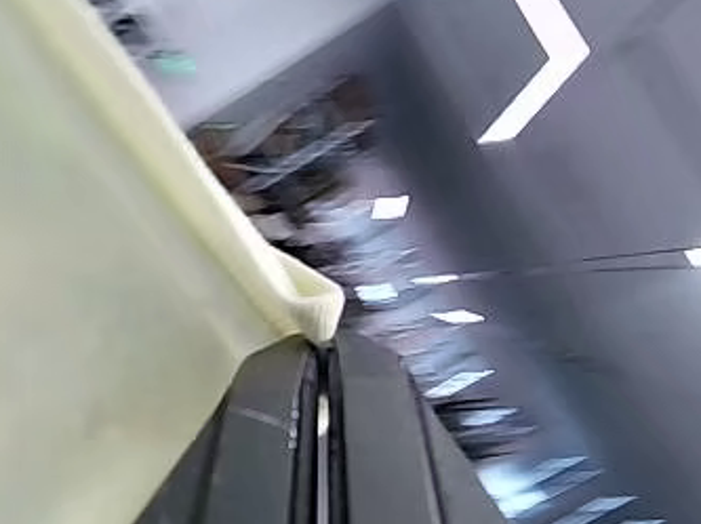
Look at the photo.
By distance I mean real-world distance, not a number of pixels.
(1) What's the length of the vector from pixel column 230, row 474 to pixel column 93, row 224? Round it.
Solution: 2 in
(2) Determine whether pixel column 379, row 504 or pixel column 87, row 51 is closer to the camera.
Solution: pixel column 379, row 504
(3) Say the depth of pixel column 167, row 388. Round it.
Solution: 4 in
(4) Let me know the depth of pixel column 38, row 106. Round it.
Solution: 4 in
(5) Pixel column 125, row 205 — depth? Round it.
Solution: 4 in
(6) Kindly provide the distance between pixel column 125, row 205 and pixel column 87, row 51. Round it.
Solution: 1 in
